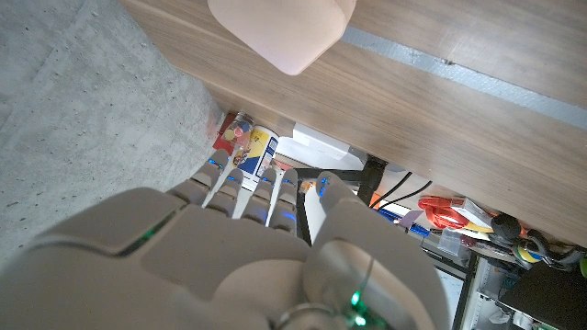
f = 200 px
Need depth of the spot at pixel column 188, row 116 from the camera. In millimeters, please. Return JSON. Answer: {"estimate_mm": 610}
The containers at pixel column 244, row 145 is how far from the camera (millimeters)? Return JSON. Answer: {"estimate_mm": 707}
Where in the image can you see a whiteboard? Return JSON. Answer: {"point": null}
